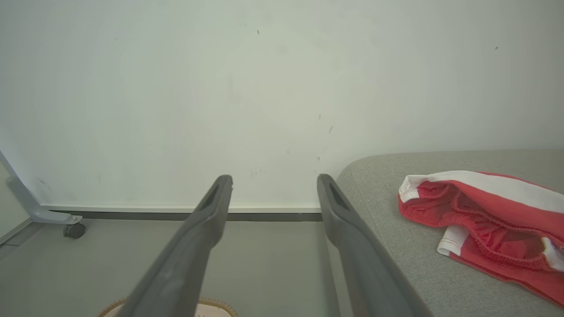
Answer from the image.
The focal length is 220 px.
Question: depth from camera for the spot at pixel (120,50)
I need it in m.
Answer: ~0.527 m

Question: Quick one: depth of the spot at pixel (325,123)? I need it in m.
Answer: ~0.587 m

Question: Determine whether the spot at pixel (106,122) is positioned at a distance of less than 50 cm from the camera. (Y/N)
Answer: N

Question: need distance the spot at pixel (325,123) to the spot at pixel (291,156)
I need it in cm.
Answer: ~13.6 cm

